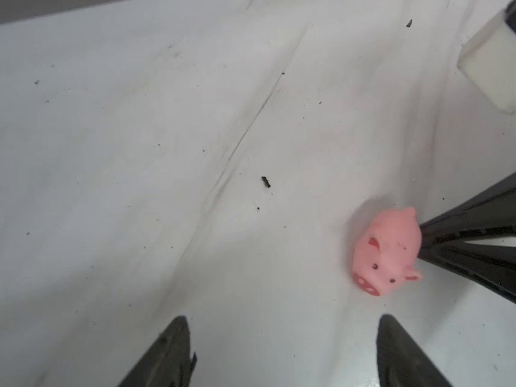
how far is the little pink pig away from the gripper tips
9.3 cm
